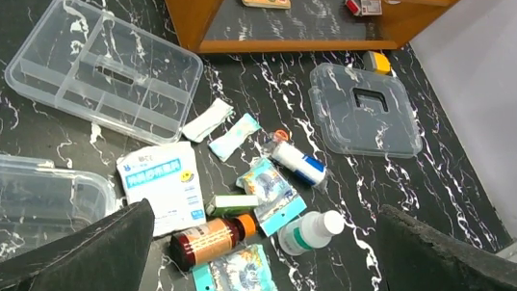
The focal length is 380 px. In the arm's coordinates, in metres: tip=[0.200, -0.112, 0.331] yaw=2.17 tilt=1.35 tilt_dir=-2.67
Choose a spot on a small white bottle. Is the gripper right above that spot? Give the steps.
Small white bottle: at (308, 233)
Going straight down, the gripper lands at: (120, 289)
Gap right in the picture ~ 0.198 m
Gap up in the picture ~ 0.072 m
Picture right, in the arm's axes = (cos(yaw), sin(yaw)) = (cos(2.17), sin(2.17)) = (-0.564, 0.826)
Picture up, in the arm's axes = (-sin(yaw), cos(yaw)) = (-0.826, -0.564)
Move = gap right * picture right + gap up * picture up = 0.198 * (-0.564, 0.826) + 0.072 * (-0.826, -0.564) = (-0.171, 0.123) m
Goal = tip + move = (0.200, -0.112) + (-0.171, 0.123) = (0.029, 0.011) m
Length of the move = sqrt((-0.171)**2 + 0.123**2) = 0.211 m
Lined up (within 0.02 m)? 0.211 >= 0.02, so no
